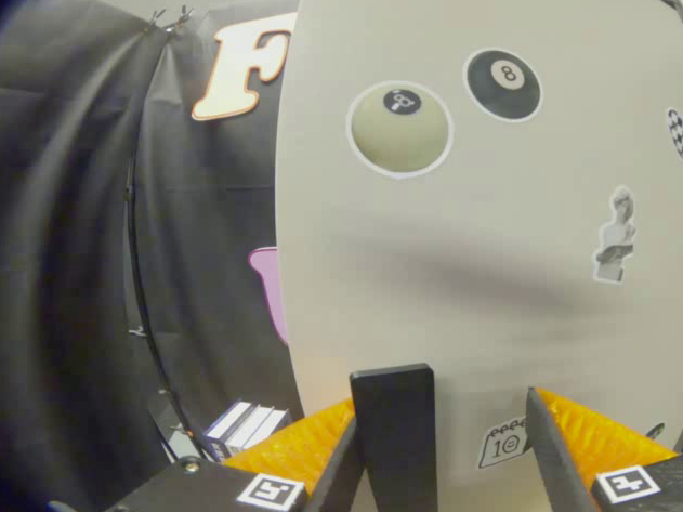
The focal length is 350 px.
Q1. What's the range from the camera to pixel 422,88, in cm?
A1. 12.0

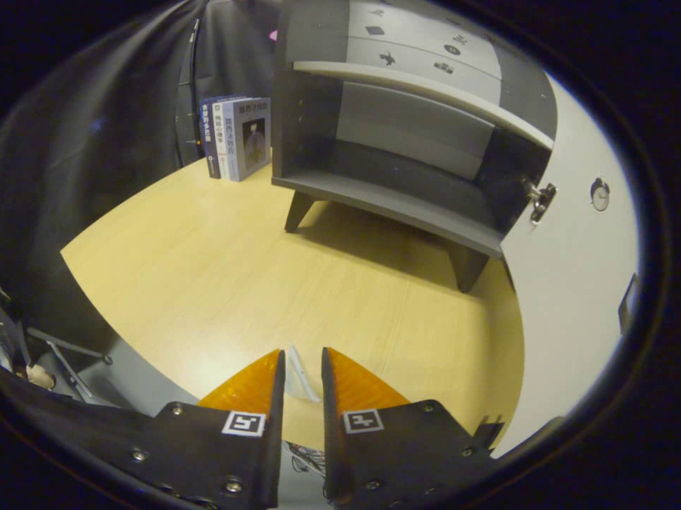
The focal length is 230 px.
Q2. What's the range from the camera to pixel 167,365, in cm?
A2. 19.3

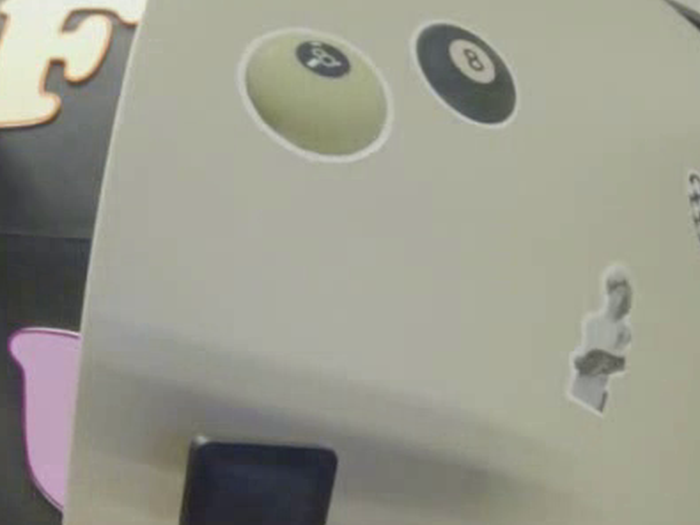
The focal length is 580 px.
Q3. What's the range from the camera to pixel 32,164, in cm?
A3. 71.3

